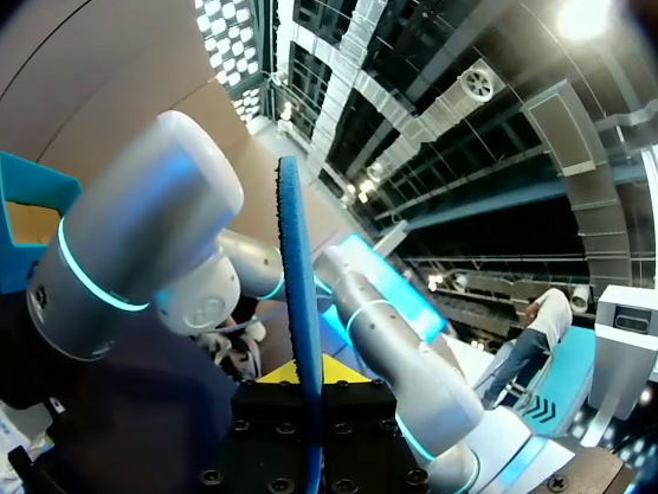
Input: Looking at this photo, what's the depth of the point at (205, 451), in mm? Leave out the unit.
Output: 411
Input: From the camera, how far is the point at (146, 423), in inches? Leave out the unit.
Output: 13.2
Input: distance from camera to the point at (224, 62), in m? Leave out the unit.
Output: 4.468
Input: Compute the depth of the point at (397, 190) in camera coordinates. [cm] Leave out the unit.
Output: 711.7
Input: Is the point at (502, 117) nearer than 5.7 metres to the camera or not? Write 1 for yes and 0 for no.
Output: 1
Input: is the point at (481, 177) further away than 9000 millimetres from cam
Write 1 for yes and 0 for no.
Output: 0
